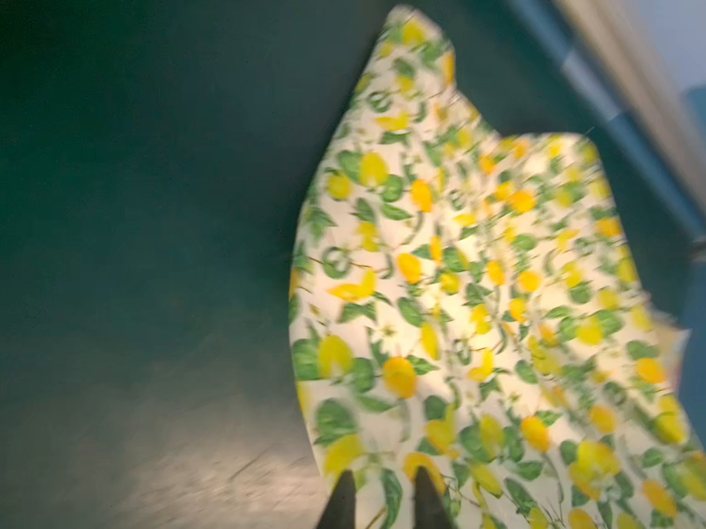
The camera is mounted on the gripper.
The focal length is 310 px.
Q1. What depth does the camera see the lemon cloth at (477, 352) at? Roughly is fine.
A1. around 10 in

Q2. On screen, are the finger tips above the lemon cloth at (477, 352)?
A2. no

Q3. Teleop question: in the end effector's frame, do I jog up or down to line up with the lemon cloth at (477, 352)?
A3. down

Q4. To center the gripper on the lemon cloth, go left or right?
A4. right

